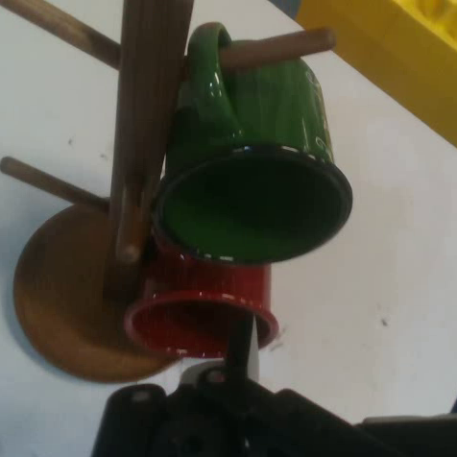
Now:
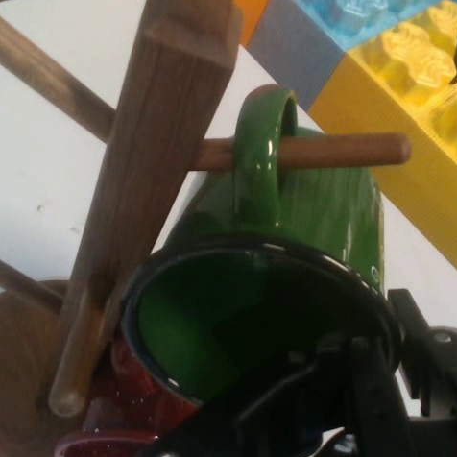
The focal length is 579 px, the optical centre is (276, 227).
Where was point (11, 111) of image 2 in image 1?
[26, 62]
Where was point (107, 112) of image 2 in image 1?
[114, 47]
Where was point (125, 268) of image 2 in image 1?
[149, 164]
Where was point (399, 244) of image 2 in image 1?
[391, 126]
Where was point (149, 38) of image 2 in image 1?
out of view
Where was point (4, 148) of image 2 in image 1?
[28, 95]
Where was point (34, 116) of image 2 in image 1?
[46, 63]
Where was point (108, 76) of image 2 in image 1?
[103, 14]
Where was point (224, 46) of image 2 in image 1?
out of view
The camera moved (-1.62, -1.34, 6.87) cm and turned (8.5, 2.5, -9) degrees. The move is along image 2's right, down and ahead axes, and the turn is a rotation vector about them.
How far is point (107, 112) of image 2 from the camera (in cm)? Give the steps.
Match in image 1: (114, 47)
Lens distortion: small
Corrected for the turn = (114, 47) rotated by (-8.5, -2.5, 9) degrees = (116, 112)
Parallax in x = 116 - 107 = 9 px, too small to triangulate
Depth: about 15.7 cm
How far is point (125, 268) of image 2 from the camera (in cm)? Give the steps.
Match in image 1: (149, 164)
Lens distortion: small
Corrected for the turn = (149, 164) rotated by (-8.5, -2.5, 9) degrees = (128, 228)
Parallax in y = 228 - 268 = -40 px
Pixels from centre = 228 - 227 = 1 px
Depth = (focal length * move down - pixels from centre * move ahead) / parallax = (579 * (-1.34) - 1 * 6.87) / (-40) = (-775.86 - 6.87) / (-40) = -782.73 / (-40) = 19.6 cm
